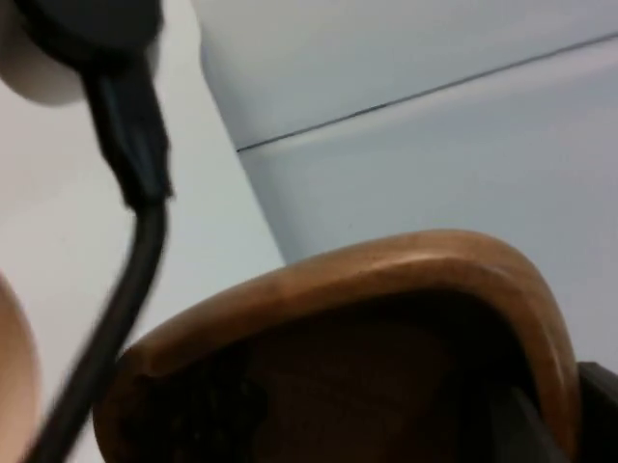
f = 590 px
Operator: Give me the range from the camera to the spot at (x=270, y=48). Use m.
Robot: 0.565 m
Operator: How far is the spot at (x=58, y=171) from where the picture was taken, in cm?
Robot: 43.8 cm
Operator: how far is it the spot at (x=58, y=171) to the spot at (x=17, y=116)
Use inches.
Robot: 1.8 in
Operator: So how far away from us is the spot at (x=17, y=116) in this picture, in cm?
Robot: 41.7 cm
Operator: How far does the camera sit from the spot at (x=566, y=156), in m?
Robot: 0.486 m
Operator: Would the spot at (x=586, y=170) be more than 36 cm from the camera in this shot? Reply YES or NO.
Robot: YES
